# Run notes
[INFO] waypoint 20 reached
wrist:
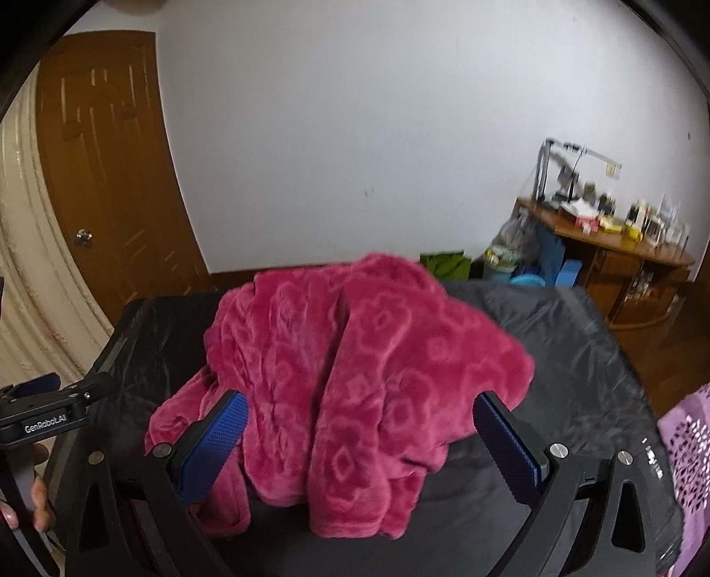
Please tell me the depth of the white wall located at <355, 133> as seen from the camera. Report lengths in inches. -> 48
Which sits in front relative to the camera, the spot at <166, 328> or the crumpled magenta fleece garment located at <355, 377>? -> crumpled magenta fleece garment located at <355, 377>
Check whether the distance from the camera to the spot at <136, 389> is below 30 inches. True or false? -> True
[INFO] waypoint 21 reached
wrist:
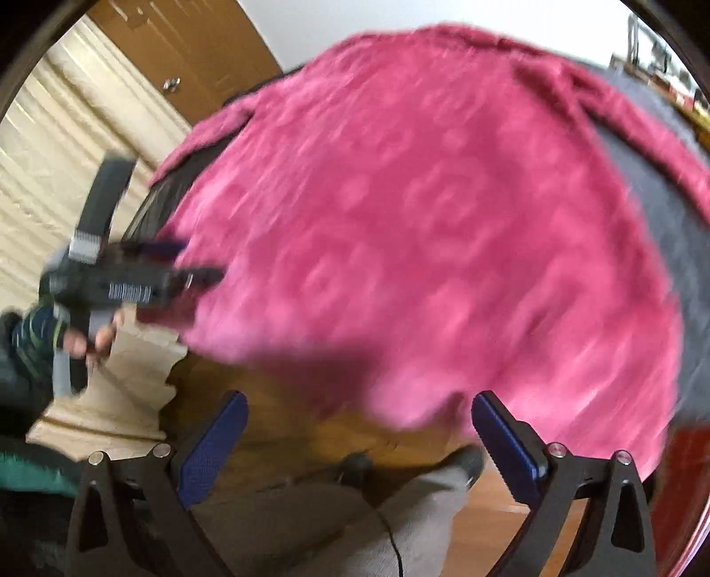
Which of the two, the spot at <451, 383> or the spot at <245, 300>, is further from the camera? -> spot at <245, 300>
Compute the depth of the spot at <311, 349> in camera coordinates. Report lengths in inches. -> 6
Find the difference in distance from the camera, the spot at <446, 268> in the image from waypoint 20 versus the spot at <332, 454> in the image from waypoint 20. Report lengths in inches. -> 53
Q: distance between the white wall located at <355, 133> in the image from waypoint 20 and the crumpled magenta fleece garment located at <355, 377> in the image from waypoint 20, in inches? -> 54
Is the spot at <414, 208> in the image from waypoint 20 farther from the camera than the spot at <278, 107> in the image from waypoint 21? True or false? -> True
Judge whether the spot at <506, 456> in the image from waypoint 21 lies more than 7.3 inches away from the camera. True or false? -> False
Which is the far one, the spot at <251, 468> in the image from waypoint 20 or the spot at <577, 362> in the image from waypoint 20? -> spot at <577, 362> in the image from waypoint 20
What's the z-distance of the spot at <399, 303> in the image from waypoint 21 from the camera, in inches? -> 6
